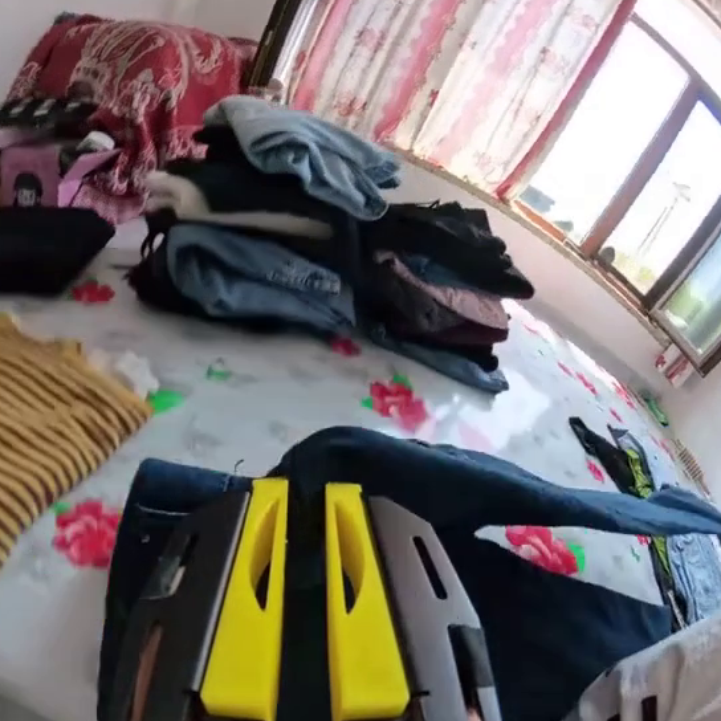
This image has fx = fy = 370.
What's the range from the camera to the spot at pixel 269,328? Give it in cm. Round it.
Close to 84 cm.
the spot at pixel 481,359 or the spot at pixel 129,322 nearer to camera
The spot at pixel 129,322 is closest.
Would you say the spot at pixel 85,321 sits under 33 cm away from the camera? (yes/no)
No
is the spot at pixel 464,398 further away than 200 cm from cam
(yes/no)
No
From this vantage point, how far off is the spot at pixel 241,467? Give it in cm. Round it.
About 50 cm.
Tell me how far into the scene the spot at pixel 255,353 sits, measured from the camera. Give it in cm. Round it.
Close to 75 cm.
